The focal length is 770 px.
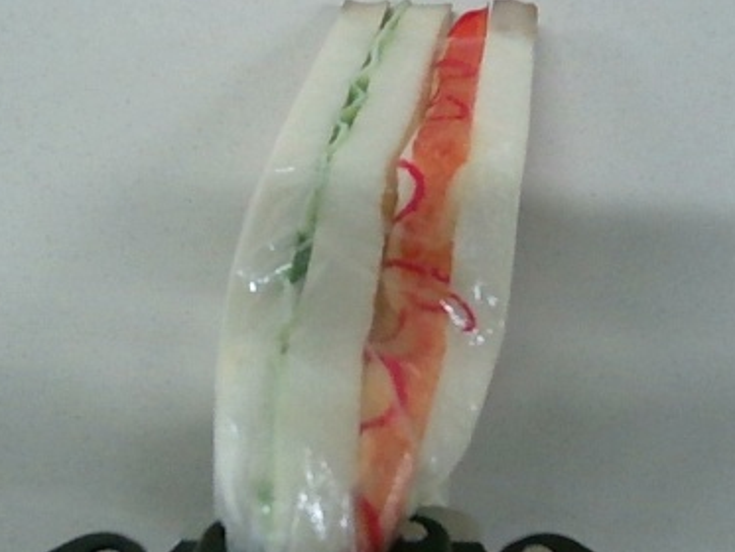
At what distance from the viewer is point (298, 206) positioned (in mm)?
136

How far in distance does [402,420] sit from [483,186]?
0.162 ft

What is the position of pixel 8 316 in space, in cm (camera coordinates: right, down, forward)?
(-9.9, 1.1, 21.6)

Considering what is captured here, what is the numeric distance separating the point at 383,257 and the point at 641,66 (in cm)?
10.6

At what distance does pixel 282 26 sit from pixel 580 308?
0.363ft

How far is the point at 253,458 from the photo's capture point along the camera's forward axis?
4.44 inches

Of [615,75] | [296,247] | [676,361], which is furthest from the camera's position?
[676,361]

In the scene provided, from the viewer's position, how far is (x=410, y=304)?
130 mm

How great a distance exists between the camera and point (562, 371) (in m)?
0.22

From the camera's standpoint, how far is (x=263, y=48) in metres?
0.20

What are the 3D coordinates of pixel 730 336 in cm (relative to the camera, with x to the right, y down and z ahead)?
(10.3, 1.7, 21.4)

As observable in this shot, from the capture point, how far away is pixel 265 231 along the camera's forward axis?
134mm

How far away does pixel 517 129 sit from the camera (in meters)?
0.15

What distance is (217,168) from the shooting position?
0.667 feet

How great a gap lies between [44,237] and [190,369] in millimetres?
53

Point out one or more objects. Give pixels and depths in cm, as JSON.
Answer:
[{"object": "sandwich", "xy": [371, 318], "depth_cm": 12.4}, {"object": "tray", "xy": [8, 138], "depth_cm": 20.2}]

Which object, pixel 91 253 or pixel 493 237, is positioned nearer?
pixel 493 237

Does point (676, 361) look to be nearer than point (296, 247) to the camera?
No
